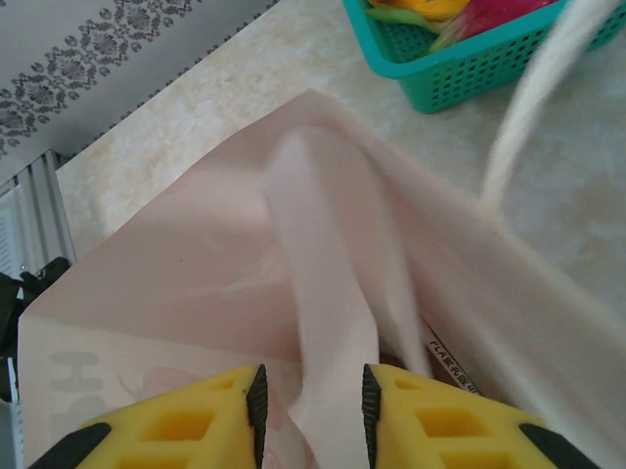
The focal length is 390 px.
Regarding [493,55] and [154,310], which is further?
[493,55]

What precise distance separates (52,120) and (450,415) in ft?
2.286

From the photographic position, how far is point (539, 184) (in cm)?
34.0

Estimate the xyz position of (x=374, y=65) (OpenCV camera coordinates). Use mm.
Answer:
(50, -142, 315)

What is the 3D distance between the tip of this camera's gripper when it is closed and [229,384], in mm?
23

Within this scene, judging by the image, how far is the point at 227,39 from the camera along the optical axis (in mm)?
620

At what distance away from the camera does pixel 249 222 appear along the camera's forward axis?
0.452 feet

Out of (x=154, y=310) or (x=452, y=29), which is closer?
(x=154, y=310)

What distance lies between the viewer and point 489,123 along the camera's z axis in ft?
1.236

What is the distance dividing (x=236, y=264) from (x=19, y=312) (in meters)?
0.357

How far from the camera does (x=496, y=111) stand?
1.244 feet

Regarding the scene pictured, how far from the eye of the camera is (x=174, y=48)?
58.9cm

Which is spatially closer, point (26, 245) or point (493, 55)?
point (493, 55)

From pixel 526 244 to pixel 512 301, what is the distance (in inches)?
2.02

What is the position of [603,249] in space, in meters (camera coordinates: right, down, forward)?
(0.233, 0.009, 0.305)

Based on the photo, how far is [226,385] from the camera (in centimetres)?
8.0

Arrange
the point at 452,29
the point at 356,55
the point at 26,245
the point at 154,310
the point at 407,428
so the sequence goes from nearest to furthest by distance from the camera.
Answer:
the point at 407,428, the point at 154,310, the point at 452,29, the point at 356,55, the point at 26,245

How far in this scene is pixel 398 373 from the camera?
0.272 feet

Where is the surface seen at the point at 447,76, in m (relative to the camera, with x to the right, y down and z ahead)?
(0.119, -0.144, 0.340)

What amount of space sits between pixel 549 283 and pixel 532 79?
20.1 cm

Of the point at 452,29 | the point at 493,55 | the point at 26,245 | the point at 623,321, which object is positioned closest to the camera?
the point at 623,321

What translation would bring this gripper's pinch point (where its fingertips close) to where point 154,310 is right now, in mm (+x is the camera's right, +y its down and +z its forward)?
(-58, -10, 44)

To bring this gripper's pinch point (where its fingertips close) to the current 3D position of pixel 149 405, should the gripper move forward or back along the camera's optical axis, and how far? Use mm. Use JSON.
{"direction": "back", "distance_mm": 23}

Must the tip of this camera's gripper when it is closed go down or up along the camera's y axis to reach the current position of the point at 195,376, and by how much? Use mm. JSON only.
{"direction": "down", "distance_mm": 22}

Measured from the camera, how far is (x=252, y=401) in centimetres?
8.2

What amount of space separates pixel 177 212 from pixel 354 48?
42.9cm

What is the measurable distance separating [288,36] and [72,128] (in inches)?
14.60
